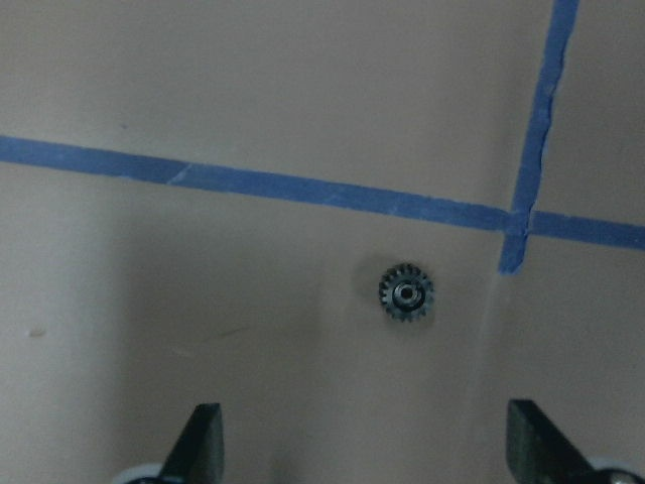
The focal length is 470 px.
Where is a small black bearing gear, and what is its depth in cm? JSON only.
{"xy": [406, 291], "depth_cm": 19.4}
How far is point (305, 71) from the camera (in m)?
0.183
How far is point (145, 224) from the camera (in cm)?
19.0
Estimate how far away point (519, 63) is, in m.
0.184
